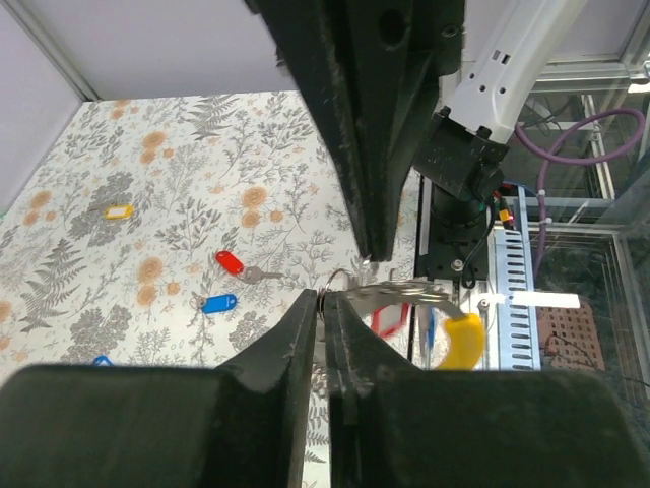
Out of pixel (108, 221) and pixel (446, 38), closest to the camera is pixel (446, 38).
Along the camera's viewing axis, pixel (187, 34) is 70.9 centimeters out.
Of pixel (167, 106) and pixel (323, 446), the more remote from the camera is pixel (167, 106).
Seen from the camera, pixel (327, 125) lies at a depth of 12.6 centimeters.
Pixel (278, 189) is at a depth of 59.5 centimeters.
